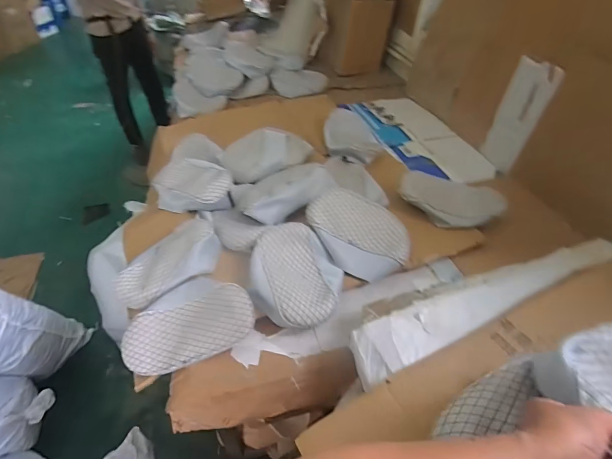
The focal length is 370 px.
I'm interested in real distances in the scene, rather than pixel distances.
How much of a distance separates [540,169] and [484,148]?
0.757 ft

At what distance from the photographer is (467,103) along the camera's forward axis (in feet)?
4.522

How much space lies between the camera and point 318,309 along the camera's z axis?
84.3 cm

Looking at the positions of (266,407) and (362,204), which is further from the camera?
(362,204)

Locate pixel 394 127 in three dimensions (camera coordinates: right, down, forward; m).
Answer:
(0.368, -0.432, 1.562)

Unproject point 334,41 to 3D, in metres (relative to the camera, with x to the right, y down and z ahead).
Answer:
(0.144, -0.969, 1.894)

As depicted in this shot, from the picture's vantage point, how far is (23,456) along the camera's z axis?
3.751ft

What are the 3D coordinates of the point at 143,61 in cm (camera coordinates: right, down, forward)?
(-105.3, -108.4, 230.4)

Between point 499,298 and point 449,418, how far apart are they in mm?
378

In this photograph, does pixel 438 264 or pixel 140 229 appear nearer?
pixel 438 264

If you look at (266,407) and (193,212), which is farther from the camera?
(193,212)

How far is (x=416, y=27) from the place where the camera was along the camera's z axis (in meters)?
1.723

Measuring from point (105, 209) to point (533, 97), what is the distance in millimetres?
2232

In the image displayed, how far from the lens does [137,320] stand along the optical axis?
85.3 cm

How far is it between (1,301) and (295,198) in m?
0.963

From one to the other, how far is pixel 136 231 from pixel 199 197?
0.256 meters

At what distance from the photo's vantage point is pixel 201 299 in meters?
0.854

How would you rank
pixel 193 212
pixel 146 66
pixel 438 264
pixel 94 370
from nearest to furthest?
1. pixel 438 264
2. pixel 193 212
3. pixel 94 370
4. pixel 146 66

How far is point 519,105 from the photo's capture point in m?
1.232

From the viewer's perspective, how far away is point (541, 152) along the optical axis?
1.185m

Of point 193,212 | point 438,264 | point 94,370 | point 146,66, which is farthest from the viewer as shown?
point 146,66

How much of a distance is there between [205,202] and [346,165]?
0.508 m

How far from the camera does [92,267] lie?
5.155 feet
